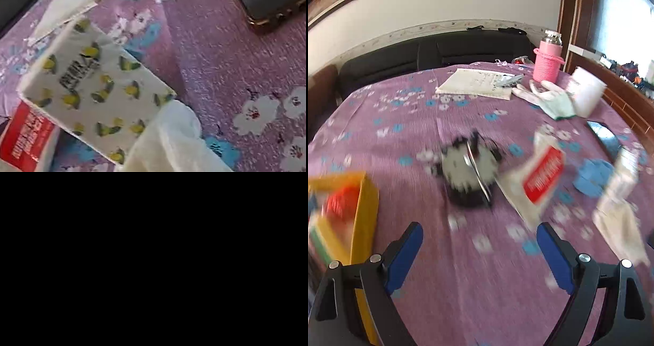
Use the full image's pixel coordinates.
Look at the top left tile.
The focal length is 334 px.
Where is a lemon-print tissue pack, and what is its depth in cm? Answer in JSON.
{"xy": [100, 91], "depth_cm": 17.2}
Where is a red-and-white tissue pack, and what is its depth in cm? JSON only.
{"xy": [24, 147], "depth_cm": 25.7}
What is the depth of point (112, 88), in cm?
17.4
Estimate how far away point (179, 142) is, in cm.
15.6
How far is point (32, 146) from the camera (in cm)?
25.5
